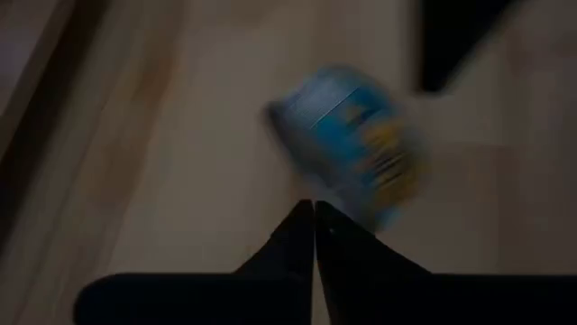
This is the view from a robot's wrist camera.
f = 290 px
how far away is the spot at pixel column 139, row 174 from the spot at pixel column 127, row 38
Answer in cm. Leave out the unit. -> 13
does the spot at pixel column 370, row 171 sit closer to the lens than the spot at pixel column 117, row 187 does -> yes
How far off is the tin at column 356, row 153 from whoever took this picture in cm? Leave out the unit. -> 11
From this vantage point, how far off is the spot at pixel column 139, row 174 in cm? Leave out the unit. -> 21
